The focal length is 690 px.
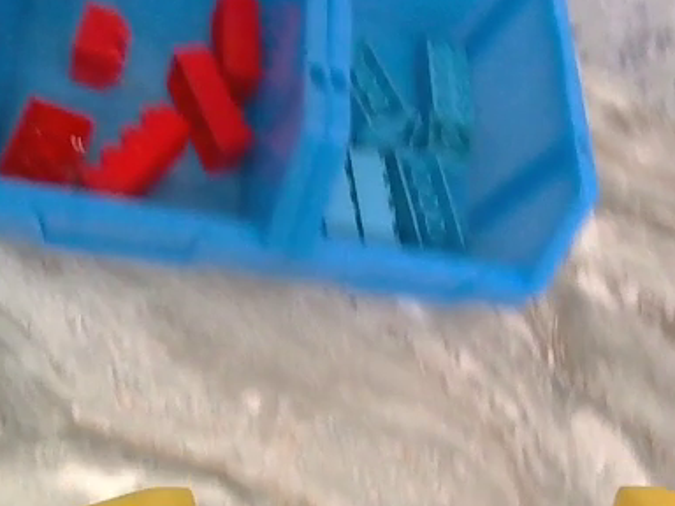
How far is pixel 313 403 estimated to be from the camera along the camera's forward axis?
1.231ft

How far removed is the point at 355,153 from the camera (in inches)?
15.91

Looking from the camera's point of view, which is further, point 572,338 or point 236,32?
point 572,338

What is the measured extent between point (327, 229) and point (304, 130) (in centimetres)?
8.0

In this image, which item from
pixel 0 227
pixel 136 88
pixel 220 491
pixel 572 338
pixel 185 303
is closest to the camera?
pixel 0 227

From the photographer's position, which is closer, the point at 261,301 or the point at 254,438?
the point at 254,438

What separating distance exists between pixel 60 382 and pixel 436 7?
341 mm

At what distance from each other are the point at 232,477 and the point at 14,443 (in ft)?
0.328

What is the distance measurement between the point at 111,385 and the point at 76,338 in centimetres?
2.9

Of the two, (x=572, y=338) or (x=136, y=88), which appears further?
(x=572, y=338)

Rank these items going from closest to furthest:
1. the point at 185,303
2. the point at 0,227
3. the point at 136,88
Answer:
the point at 0,227
the point at 185,303
the point at 136,88

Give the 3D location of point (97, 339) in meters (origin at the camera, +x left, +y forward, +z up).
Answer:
(0.118, 0.349, -0.043)

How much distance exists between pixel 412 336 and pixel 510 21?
0.217 metres

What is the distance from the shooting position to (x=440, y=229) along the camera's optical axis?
0.432 meters

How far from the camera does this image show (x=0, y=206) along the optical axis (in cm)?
30.2

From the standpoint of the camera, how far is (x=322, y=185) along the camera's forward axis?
32.0 centimetres

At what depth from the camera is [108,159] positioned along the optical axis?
351 millimetres

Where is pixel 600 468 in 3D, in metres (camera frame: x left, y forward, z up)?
(-0.168, 0.424, -0.138)

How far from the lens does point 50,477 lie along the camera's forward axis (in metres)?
0.318

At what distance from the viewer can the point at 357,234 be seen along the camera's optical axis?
384mm

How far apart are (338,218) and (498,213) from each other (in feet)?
0.360

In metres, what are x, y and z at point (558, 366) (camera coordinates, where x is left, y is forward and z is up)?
(-0.146, 0.443, -0.075)

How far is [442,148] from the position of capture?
457mm
